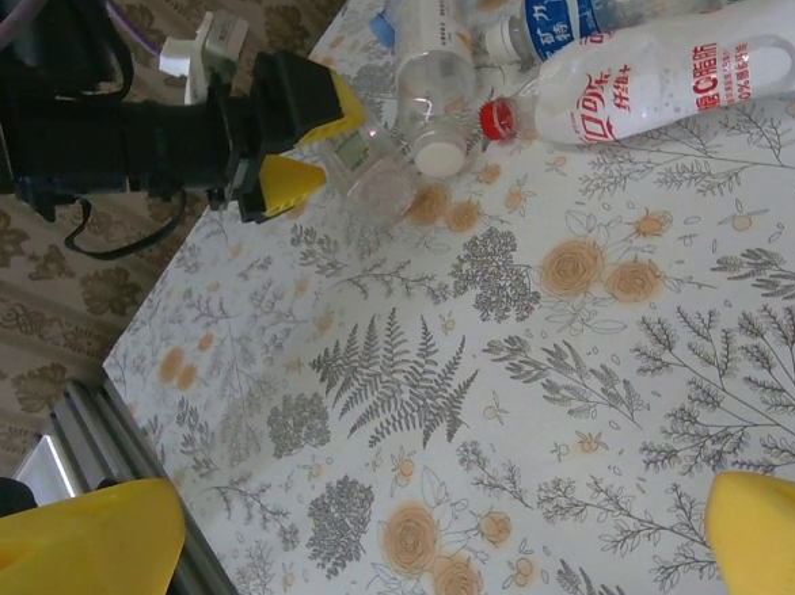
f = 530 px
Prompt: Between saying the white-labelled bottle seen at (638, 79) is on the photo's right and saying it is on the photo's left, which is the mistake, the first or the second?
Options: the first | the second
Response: the second

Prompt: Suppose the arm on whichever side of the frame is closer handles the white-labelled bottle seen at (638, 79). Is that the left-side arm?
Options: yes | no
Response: no

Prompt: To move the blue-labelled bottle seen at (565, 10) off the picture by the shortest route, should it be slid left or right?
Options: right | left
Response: right

